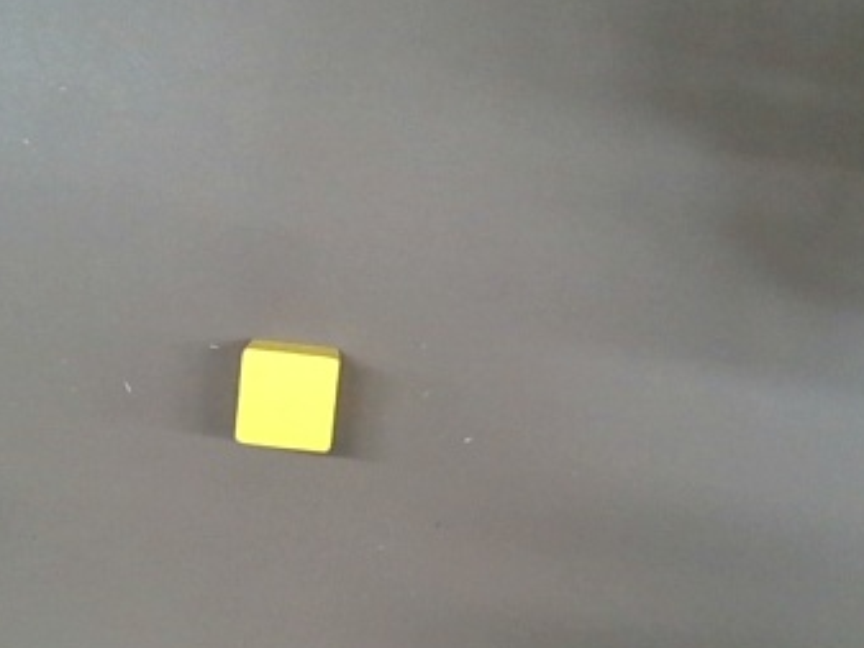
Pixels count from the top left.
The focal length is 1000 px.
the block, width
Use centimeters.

About 5.2 cm

